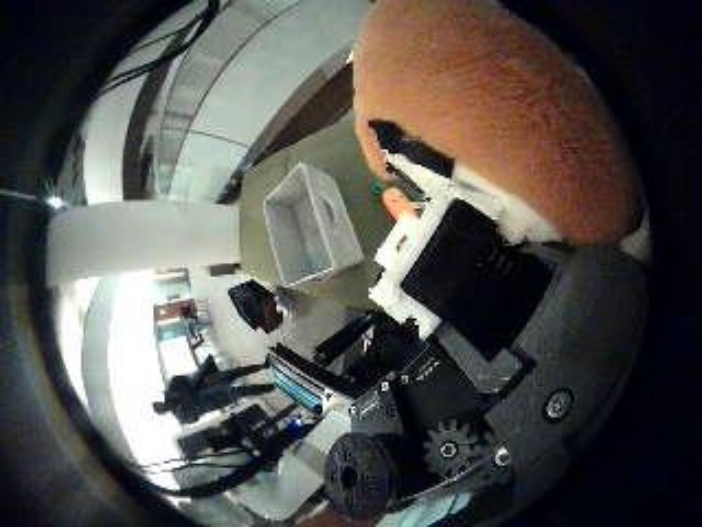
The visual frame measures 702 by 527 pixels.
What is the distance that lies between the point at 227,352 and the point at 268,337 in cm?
308.6

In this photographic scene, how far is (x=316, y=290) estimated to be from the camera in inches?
27.53

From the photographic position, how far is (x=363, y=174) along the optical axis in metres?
0.536

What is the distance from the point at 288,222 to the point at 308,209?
9.7 cm

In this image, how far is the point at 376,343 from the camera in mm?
678

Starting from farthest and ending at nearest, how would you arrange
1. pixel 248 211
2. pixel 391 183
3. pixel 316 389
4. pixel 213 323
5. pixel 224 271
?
pixel 213 323
pixel 224 271
pixel 248 211
pixel 391 183
pixel 316 389

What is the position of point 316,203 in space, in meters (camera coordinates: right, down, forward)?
(-0.090, -0.159, 0.443)

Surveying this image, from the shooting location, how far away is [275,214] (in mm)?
594

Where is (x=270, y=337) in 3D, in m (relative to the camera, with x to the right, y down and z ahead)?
(-0.980, 0.967, 1.829)

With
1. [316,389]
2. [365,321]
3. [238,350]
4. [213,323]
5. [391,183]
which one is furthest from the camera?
[213,323]

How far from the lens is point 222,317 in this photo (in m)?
3.025

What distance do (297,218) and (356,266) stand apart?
338 mm

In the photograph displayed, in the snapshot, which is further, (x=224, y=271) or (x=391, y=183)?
(x=224, y=271)

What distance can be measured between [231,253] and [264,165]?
0.863 metres

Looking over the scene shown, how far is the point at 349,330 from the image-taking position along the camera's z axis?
1.714ft

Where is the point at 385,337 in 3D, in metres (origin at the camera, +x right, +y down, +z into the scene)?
(0.153, 0.330, 0.658)

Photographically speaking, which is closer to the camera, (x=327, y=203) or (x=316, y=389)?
(x=316, y=389)

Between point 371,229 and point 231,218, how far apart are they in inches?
53.16

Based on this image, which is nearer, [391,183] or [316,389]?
[316,389]

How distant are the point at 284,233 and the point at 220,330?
14.851 feet

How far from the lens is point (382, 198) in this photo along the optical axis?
1.665 ft

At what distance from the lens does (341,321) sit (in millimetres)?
1228

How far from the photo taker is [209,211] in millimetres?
1067
